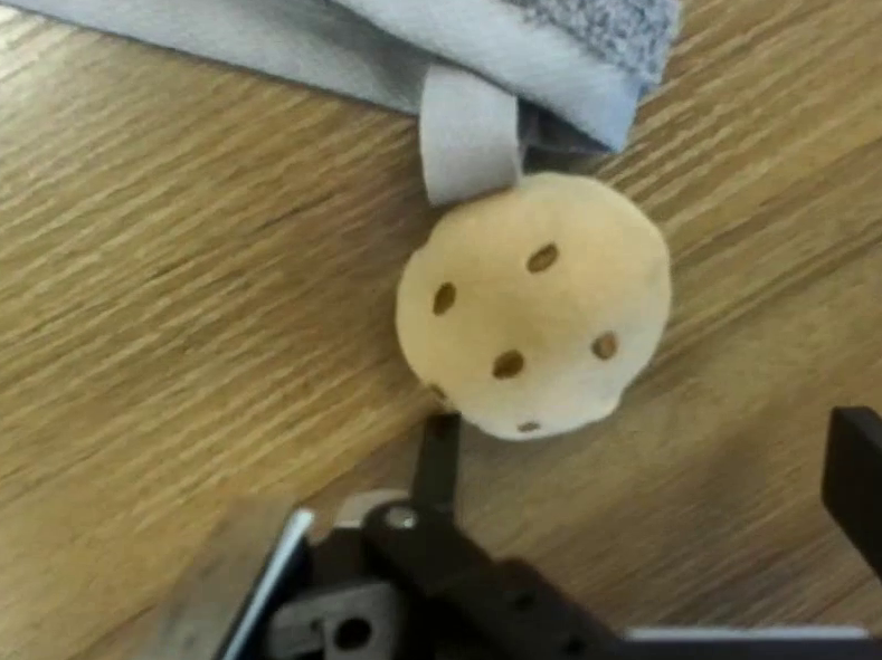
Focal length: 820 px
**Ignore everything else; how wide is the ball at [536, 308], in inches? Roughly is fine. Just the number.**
2

